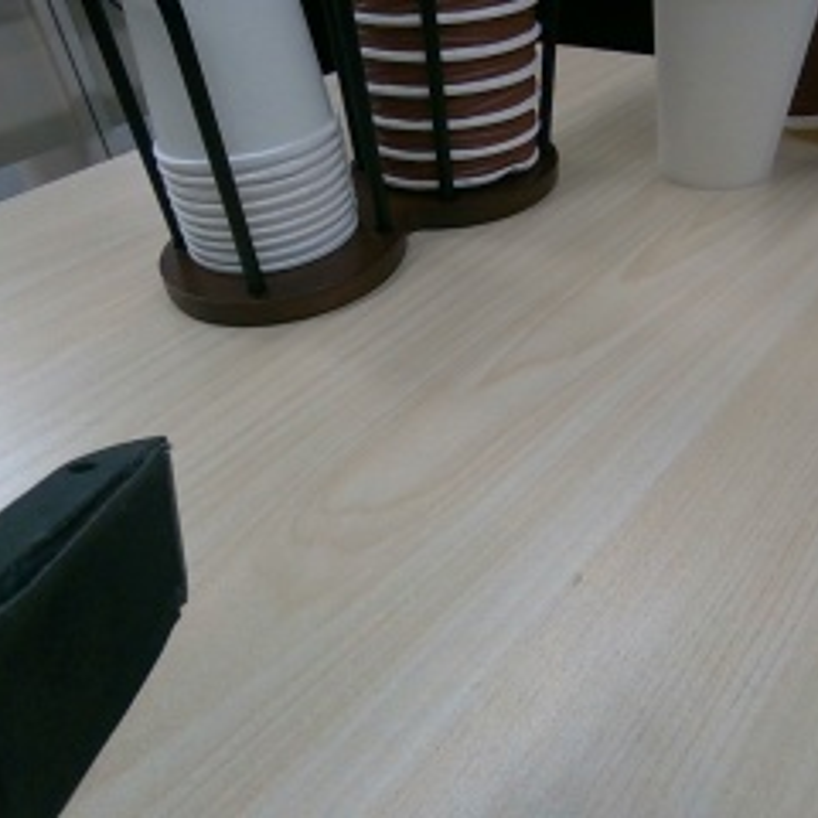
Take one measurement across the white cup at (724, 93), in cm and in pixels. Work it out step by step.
True span: about 5.5 cm
Endpoints: (659, 93), (789, 93)
Apparent span = 789 - 659 = 130 px
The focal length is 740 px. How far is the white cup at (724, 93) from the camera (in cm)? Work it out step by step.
Distance = focal length * true span / apparent span = 740 * 5.5 / 130 = 31.3 cm
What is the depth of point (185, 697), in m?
0.170
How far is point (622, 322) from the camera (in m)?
0.272
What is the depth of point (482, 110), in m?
0.319
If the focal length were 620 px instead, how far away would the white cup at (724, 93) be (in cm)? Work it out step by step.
Distance = focal length * true span / apparent span = 620 * 5.5 / 130 = 26.2 cm
